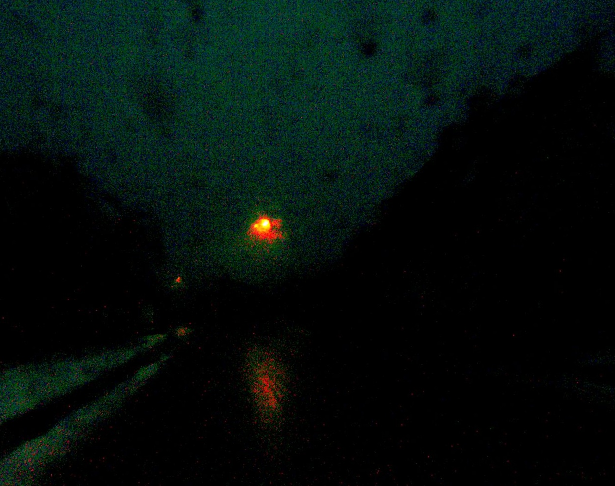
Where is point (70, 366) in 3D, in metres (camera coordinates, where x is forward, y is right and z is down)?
(11.02, -6.60, 3.41)

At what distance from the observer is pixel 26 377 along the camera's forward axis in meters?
9.42

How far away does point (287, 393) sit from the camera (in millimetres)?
8399

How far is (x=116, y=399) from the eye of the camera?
7.22 metres

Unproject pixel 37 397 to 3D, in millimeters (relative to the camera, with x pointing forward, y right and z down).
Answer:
(6948, -4845, 2738)

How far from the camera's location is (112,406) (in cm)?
660

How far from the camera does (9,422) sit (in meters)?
5.41

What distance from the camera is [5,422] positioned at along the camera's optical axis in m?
5.31

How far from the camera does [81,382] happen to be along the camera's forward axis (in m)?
8.57

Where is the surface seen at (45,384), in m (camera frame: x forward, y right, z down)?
(8.10, -5.44, 2.91)

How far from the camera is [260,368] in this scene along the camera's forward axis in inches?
470

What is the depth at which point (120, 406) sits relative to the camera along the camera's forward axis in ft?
22.1
